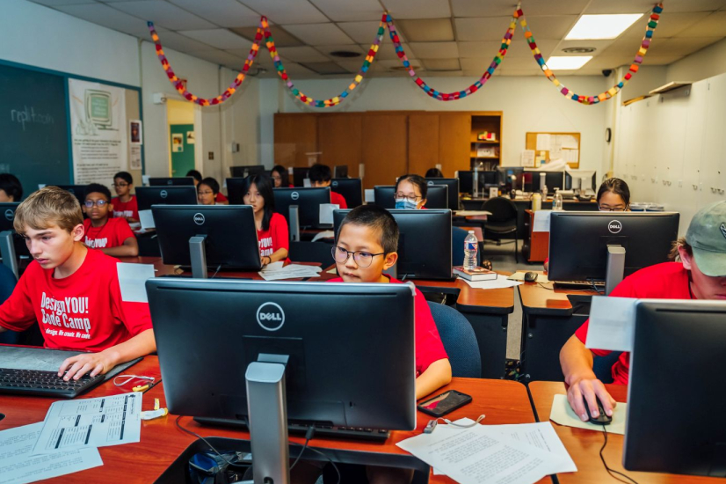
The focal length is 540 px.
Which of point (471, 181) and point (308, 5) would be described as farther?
point (471, 181)

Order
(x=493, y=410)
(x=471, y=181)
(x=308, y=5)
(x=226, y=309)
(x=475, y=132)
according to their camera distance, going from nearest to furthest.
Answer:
1. (x=226, y=309)
2. (x=493, y=410)
3. (x=308, y=5)
4. (x=471, y=181)
5. (x=475, y=132)

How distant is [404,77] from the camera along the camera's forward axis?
31.7ft

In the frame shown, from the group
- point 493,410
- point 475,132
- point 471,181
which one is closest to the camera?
point 493,410

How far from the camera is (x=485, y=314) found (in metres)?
2.59

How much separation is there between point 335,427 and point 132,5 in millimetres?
5100

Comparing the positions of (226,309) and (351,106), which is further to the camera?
(351,106)

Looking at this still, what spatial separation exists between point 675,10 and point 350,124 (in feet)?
18.4

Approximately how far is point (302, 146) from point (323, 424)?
9.11 metres

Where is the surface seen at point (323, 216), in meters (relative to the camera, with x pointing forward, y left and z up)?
(3.96, 0.29, 0.19)

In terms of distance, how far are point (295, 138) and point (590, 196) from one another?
5.25 meters

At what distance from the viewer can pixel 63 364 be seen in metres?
1.56

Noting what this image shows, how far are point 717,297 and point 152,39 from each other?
20.3ft

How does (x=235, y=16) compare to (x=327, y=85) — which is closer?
(x=235, y=16)

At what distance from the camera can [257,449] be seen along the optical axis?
40.5 inches

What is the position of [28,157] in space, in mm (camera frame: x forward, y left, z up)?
(4931, 3063, 778)

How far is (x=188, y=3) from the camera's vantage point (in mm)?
5032

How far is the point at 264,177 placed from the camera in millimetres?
3664

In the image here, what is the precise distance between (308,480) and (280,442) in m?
0.47

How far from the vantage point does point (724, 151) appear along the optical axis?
4992 mm

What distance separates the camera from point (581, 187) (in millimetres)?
7446

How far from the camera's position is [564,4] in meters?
4.98

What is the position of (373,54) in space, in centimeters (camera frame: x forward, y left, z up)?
(557, -11, 196)
